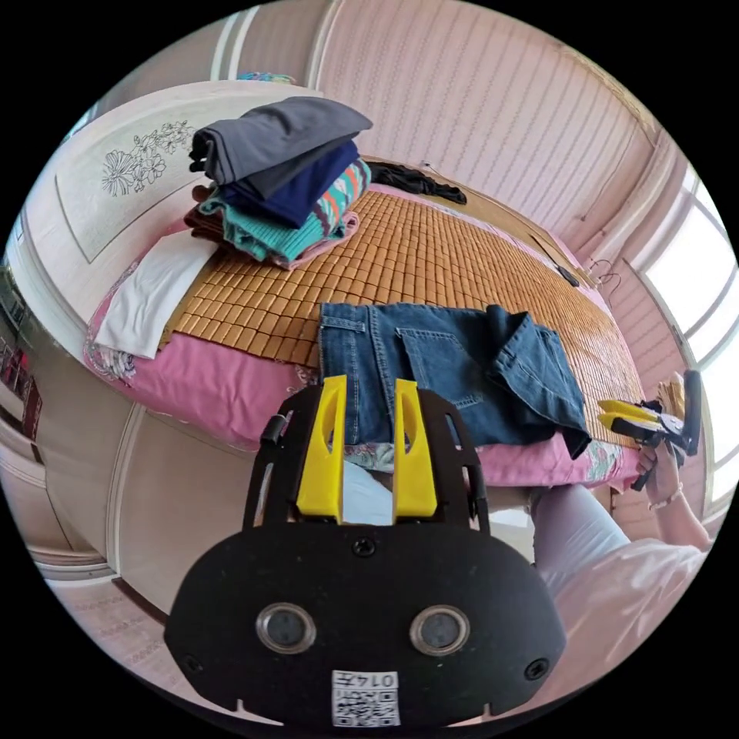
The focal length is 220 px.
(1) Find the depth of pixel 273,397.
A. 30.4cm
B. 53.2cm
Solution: A
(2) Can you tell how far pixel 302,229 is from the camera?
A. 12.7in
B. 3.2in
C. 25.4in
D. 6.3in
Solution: A
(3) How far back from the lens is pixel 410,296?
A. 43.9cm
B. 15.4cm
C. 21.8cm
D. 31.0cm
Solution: A
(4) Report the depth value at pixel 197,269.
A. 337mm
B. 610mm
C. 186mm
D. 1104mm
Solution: A
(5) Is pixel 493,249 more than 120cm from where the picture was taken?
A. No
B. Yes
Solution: A
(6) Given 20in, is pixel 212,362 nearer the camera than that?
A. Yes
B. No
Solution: A
